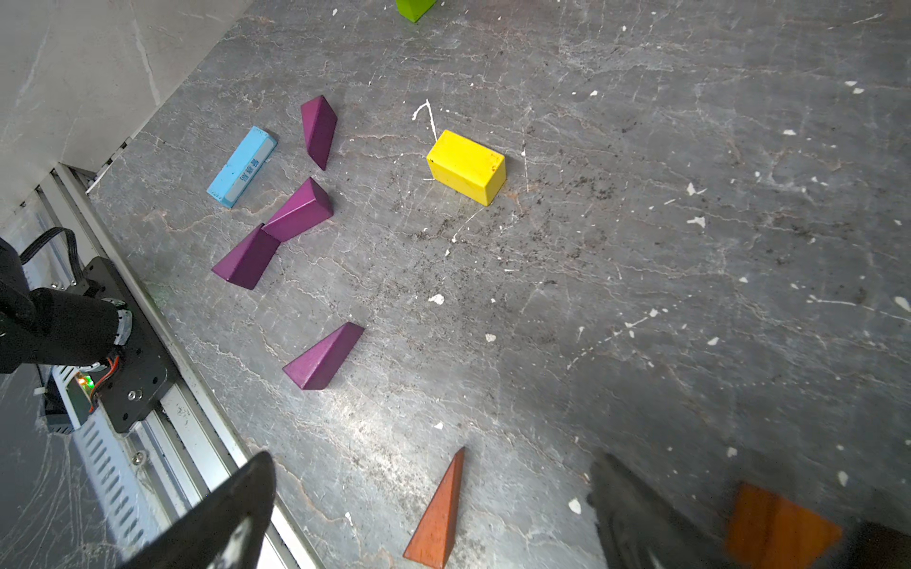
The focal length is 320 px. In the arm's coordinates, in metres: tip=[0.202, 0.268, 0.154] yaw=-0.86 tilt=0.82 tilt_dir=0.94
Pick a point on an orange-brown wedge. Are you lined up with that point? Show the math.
Orange-brown wedge: pixel (438, 512)
Where the gripper would land if it went straight down: (488, 430)
Error right in the picture ≈ -0.029 m
Error up in the picture ≈ -0.041 m
Picture right, in the arm's axes = (cos(yaw), sin(yaw)) = (cos(-0.86), sin(-0.86)) = (0.652, -0.758)
Picture up, in the arm's axes = (-sin(yaw), cos(yaw)) = (0.758, 0.652)
Move = error right × picture right + error up × picture up = -0.029 × (0.652, -0.758) + (-0.041) × (0.758, 0.652) = (-0.050, -0.005) m
Target = tip + move = (0.202, 0.268) + (-0.050, -0.005) = (0.152, 0.263) m
Distance to move = √((-0.050)² + (-0.005)²) = 0.050 m
Lined up (within 0.02 m)? 0.050 ≥ 0.02, so no
